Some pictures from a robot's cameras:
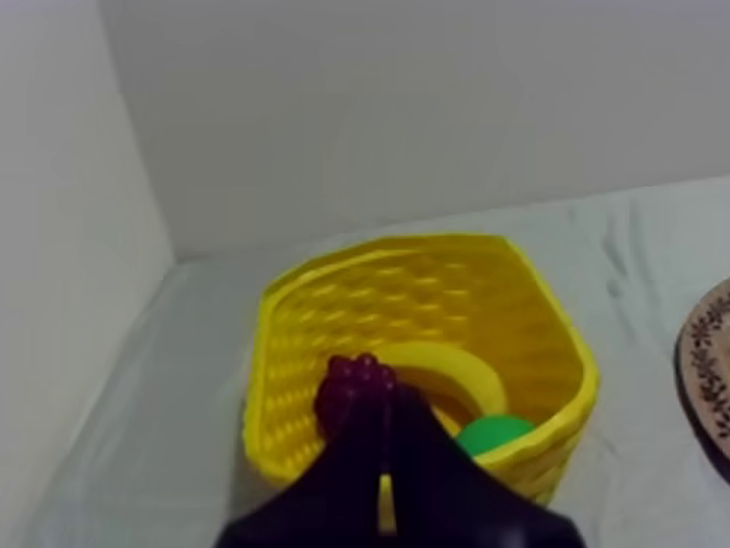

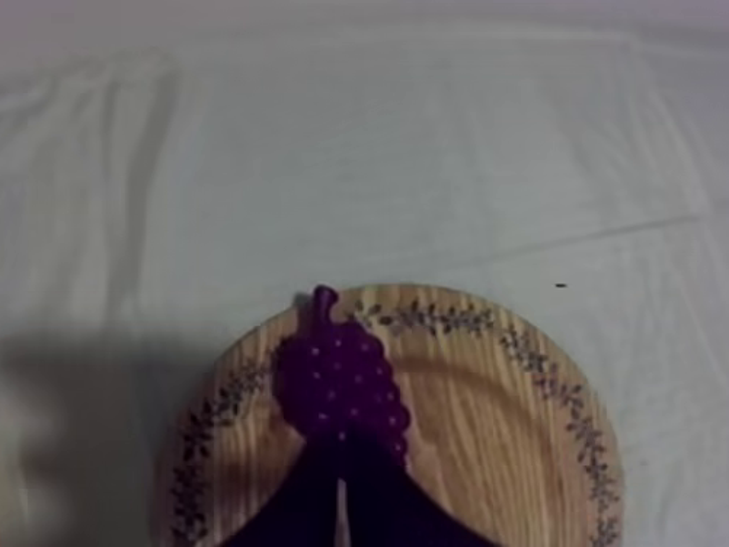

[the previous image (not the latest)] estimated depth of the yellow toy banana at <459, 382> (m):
0.404
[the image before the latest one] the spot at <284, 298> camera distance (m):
0.412
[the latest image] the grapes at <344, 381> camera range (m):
0.384
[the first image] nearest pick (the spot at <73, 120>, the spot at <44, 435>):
spot at <44, 435>
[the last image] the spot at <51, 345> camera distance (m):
0.375
